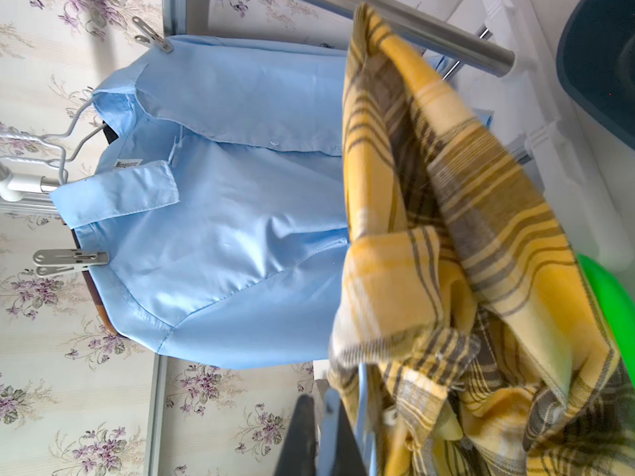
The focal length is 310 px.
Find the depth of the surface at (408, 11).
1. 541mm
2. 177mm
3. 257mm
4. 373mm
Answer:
3
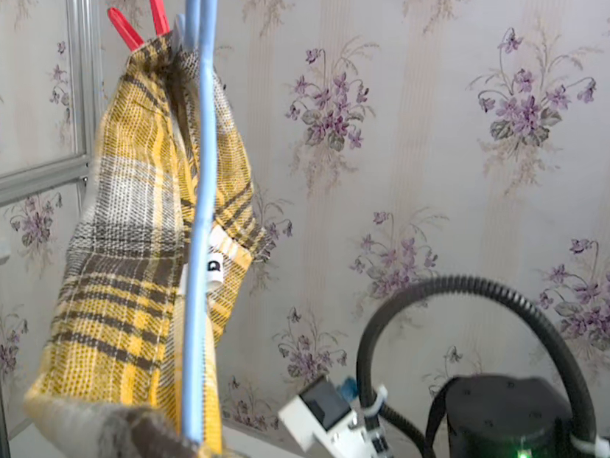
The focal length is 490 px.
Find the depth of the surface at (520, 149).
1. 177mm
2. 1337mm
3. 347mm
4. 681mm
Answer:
4
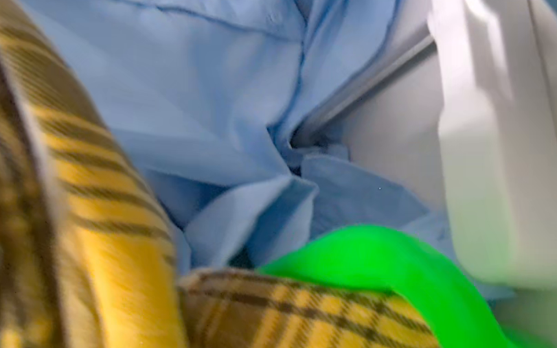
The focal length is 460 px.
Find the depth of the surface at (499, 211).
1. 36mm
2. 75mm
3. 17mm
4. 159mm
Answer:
4
